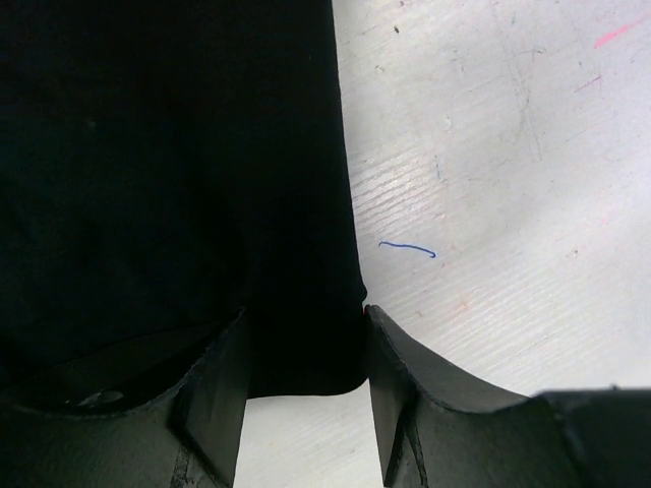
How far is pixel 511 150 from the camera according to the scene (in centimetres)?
15.1

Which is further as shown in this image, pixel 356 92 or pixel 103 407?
pixel 356 92

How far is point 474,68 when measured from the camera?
0.141m

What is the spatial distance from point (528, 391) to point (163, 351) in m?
0.163

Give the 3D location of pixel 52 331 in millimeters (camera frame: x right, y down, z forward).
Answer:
(-105, 32, 147)

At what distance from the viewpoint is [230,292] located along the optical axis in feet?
0.481

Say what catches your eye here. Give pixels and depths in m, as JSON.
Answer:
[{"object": "fabric", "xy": [174, 153], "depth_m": 0.132}]

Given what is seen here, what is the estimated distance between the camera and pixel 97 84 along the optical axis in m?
0.124

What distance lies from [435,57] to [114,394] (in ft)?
0.454

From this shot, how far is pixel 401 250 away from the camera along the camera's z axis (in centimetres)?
15.7

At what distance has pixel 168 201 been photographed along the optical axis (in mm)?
137

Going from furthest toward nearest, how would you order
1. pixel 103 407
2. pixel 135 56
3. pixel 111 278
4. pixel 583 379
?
pixel 583 379 > pixel 111 278 > pixel 135 56 > pixel 103 407

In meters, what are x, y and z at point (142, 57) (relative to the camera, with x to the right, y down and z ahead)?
(-0.059, -0.059, 0.123)

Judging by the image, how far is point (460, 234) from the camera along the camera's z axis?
15.8cm

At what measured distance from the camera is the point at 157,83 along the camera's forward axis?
12.5 cm

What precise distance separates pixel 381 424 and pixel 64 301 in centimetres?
12.1

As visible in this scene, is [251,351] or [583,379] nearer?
[251,351]

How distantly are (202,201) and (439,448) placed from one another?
110mm
